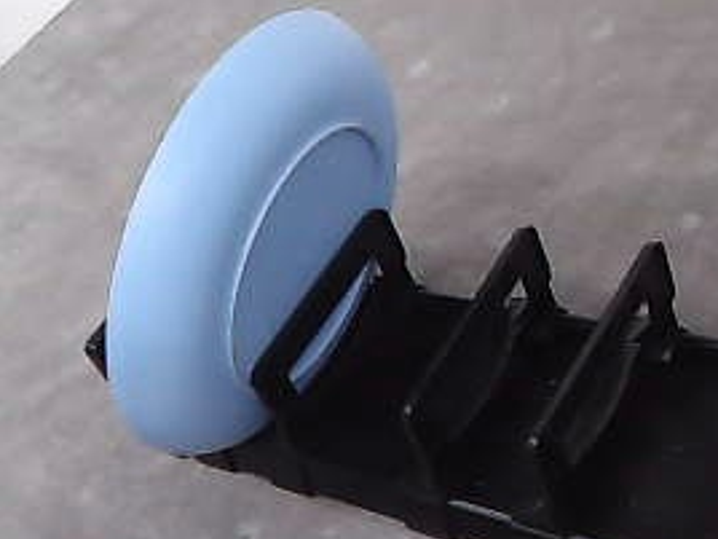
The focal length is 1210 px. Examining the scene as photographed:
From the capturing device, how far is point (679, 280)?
0.56 meters

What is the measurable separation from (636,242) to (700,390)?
0.11m

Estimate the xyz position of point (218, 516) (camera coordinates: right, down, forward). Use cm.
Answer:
(-6.6, 11.5, 56.2)

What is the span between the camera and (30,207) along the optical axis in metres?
0.84

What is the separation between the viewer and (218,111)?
444 millimetres

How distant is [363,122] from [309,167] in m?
0.04

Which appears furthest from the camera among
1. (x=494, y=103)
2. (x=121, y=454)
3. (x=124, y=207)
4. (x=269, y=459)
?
(x=124, y=207)

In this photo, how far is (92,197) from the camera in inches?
32.32

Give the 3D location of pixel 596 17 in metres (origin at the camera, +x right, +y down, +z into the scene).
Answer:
(0.142, -0.151, 0.737)

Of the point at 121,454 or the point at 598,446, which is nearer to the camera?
the point at 598,446

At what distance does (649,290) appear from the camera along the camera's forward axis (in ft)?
1.56

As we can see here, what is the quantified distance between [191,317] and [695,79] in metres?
0.34

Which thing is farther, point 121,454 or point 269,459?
point 121,454

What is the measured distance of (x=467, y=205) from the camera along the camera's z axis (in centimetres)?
65.6

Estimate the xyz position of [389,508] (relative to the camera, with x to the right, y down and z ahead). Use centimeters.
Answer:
(1.3, 10.2, 51.3)

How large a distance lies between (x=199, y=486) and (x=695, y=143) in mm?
302

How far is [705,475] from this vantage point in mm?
468

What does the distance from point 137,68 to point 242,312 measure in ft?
1.66

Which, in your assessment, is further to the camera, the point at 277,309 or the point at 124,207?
the point at 124,207

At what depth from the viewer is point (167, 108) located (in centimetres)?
86.9

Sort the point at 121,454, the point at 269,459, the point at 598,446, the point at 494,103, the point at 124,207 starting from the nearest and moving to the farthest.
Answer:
the point at 598,446 → the point at 269,459 → the point at 121,454 → the point at 494,103 → the point at 124,207

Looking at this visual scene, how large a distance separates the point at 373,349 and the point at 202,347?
5.15 inches

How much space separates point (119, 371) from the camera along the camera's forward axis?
45.8cm
